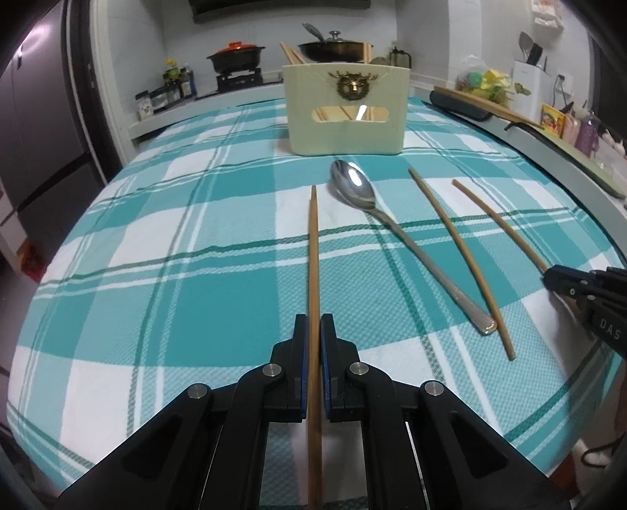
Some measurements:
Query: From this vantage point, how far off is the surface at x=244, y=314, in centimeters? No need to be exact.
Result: 14 centimeters.
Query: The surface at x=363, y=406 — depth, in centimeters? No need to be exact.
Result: 6 centimeters.
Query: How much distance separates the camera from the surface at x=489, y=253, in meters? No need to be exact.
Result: 0.16 meters.
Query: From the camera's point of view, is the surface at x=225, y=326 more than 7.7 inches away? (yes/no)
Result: No.
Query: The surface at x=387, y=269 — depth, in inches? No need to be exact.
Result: 6 inches.
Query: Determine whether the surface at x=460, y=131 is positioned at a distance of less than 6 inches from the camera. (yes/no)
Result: No.
